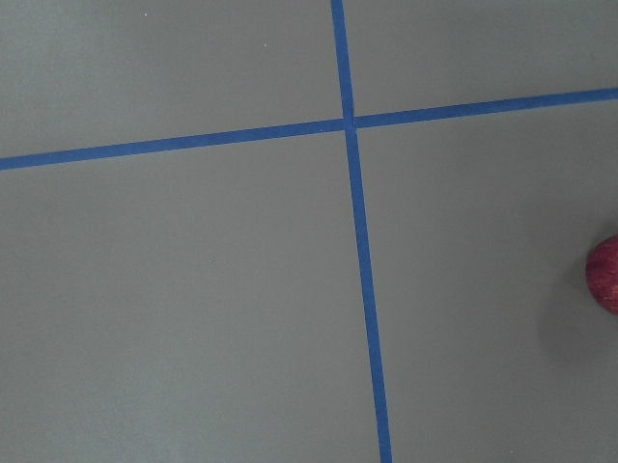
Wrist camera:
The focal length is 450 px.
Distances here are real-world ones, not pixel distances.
<question>Next, the distance between the point at 524,164 and the point at 359,167.</question>
<answer>14 centimetres</answer>
<question>How far into the scene is the point at 208,90, counting from the camera?</question>
<answer>37 centimetres</answer>
<question>How far away from the viewer does the point at 314,85 sit?</question>
<answer>37 centimetres</answer>
<question>Can you tell if the point at 359,167 is more than 20 centimetres away from the camera? Write 1 for yes and 0 for no.</question>
<answer>1</answer>
<question>Would you say the point at 414,89 lies more than 18 centimetres from where the camera is? Write 1 for yes and 0 for no.</question>
<answer>1</answer>
<question>Looking at this photo, what's the depth of the point at 268,120?</question>
<answer>37 centimetres</answer>
<question>What is the depth value of the point at 308,85?</question>
<answer>37 centimetres</answer>
<question>Tell me how far into the scene the point at 524,164 sits, measured from the camera.</question>
<answer>37 centimetres</answer>
